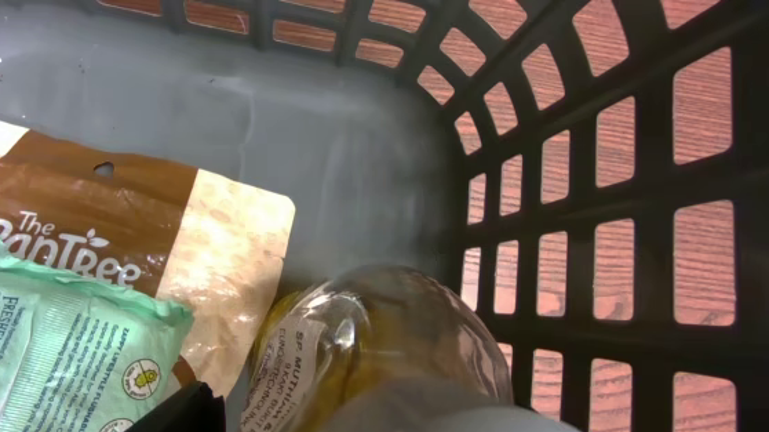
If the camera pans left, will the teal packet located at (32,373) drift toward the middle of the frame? yes
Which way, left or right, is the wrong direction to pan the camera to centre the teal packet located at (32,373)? right
